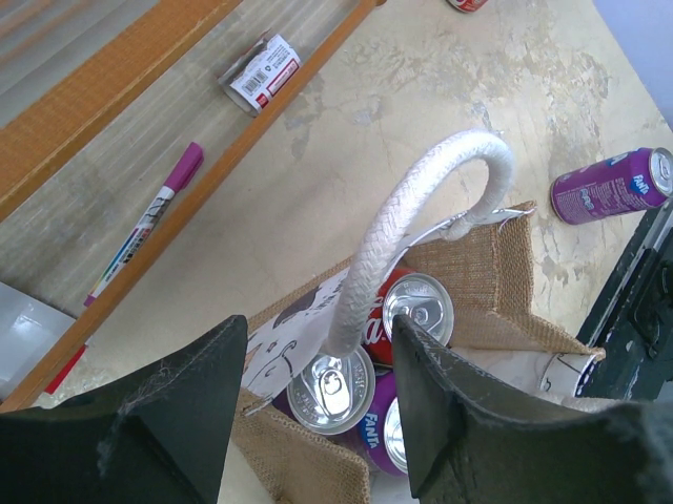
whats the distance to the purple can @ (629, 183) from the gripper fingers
roughly 0.418 metres
